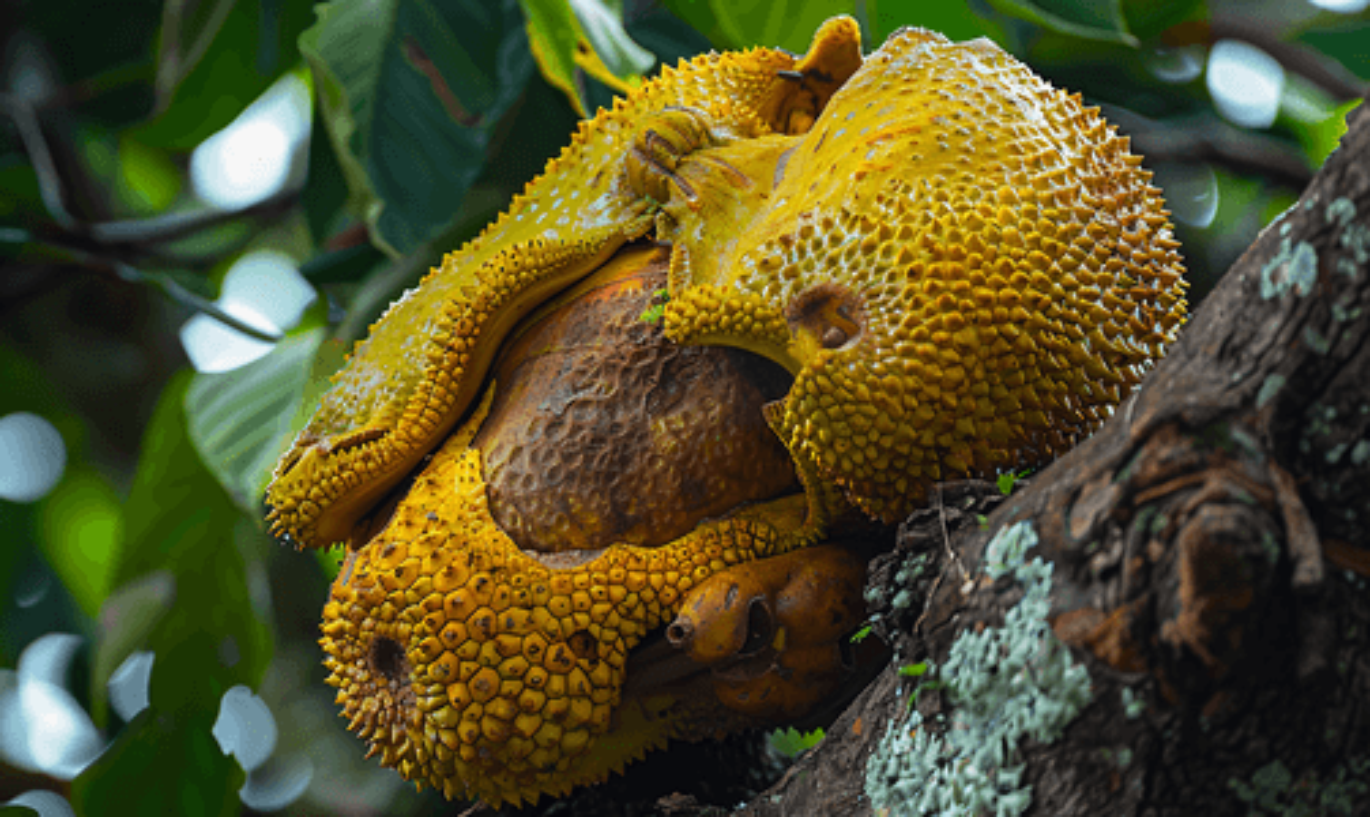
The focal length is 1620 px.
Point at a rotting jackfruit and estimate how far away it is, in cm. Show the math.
Position in the image: (758, 249)
Opposite edges: (333, 682), (1093, 118)
Apparent size = √((1093 − 333)² + (682 − 118)²) = 946 px
Real size ≈ 39.8 cm
Distance = focal length × real size / apparent size = 1620 × 39.8 / 946 = 68.2 cm
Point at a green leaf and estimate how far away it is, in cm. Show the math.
Position in the image: (249, 415)
Opposite edges: (219, 480), (295, 333)
Apparent size = √((295 − 219)² + (480 − 333)²) = 165 px
Real size ≈ 10.1 cm
Distance = focal length × real size / apparent size = 1620 × 10.1 / 165 = 99.2 cm
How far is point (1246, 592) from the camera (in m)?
0.537
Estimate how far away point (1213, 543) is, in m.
0.534
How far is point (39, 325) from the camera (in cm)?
124.2
